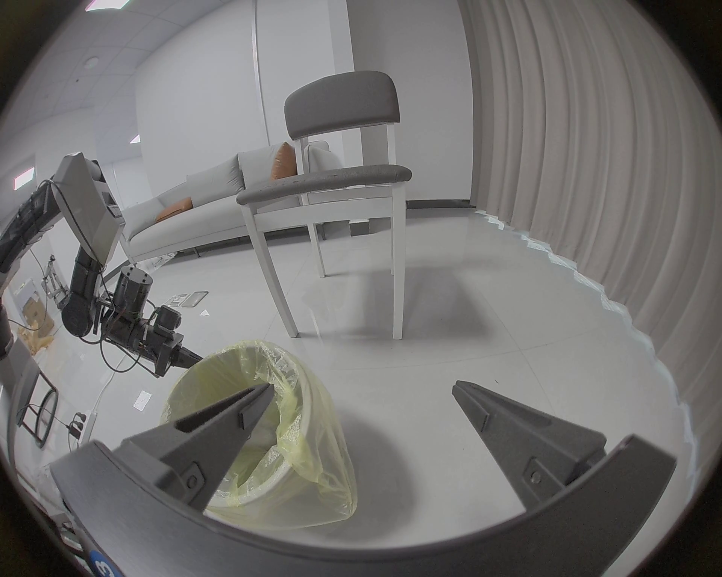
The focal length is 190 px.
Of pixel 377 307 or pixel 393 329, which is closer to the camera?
pixel 393 329

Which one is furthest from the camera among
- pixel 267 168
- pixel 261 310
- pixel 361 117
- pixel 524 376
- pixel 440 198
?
pixel 440 198

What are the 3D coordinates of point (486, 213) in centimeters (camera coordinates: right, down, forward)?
(119.7, -70.8, 159.1)

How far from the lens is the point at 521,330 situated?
0.51 metres

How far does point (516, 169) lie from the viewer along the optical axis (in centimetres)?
107.1

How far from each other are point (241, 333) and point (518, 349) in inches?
36.23

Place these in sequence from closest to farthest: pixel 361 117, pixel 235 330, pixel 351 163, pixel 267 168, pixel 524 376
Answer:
pixel 524 376
pixel 361 117
pixel 235 330
pixel 351 163
pixel 267 168

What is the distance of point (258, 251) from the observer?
1.446 feet

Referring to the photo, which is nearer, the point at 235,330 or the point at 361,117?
the point at 361,117

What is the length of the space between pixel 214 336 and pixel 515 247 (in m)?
1.65

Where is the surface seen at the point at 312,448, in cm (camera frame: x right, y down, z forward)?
(-4.2, 14.1, 13.9)

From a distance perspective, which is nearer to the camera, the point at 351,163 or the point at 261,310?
the point at 261,310

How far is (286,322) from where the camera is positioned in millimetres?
578

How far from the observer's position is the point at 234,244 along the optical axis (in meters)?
1.57

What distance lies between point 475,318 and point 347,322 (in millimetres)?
432

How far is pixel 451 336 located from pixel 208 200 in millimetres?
2269

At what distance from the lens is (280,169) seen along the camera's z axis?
0.97 meters

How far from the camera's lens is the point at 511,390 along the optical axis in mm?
372

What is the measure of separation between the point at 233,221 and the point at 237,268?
389 millimetres

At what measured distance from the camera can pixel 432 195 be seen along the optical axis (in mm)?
1875

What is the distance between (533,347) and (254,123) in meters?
2.56

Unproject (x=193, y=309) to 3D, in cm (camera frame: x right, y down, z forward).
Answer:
(-84.7, 10.7, 79.7)

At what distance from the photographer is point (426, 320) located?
61.4 cm
